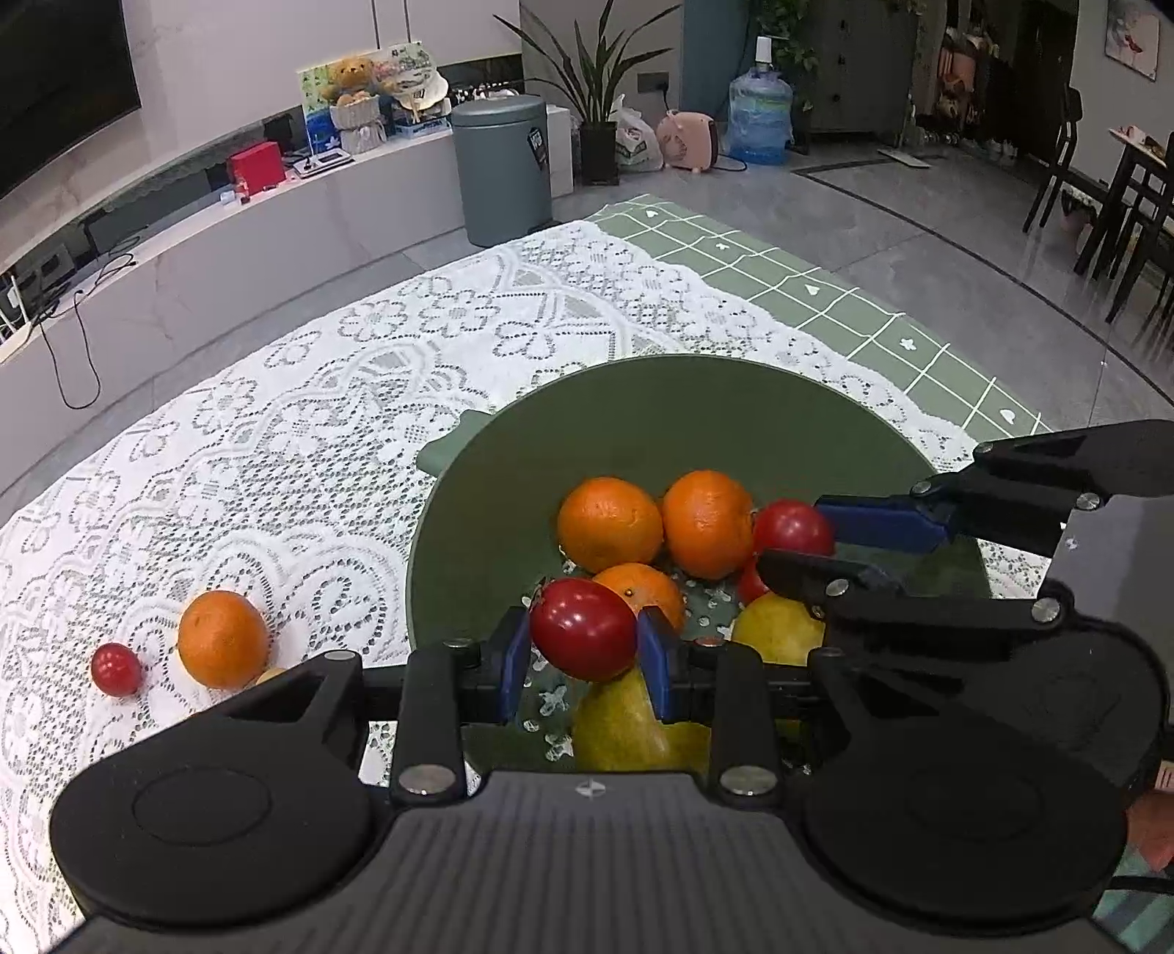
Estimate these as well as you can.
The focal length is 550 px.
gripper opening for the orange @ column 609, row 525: 4.3 cm
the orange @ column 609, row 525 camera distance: 22.1 cm
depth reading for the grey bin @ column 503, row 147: 115.8 cm
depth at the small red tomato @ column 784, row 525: 18.4 cm
